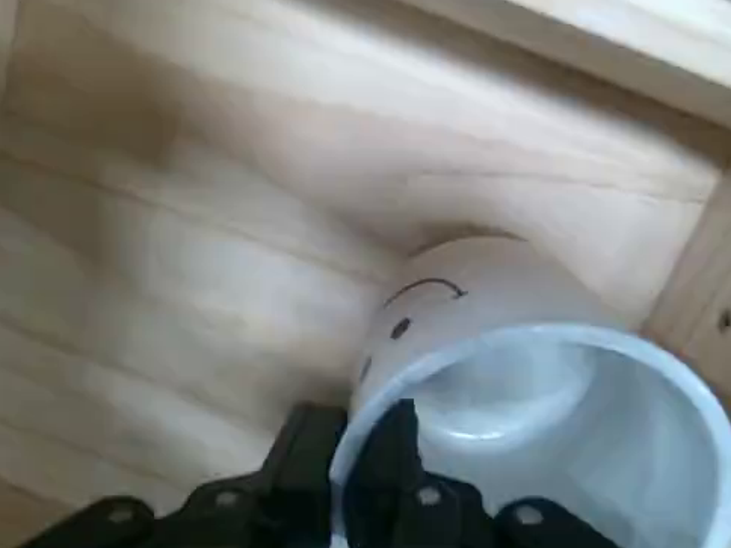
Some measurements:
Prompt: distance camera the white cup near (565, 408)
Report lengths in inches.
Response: 7.7 inches

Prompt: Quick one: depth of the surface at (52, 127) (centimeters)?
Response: 23.0 centimeters

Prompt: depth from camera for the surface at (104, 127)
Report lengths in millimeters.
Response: 227 millimeters

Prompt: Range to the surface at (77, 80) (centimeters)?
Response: 22.3 centimeters

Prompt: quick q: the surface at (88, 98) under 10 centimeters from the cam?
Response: No

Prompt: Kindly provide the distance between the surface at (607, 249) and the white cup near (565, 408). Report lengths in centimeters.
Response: 6.2 centimeters

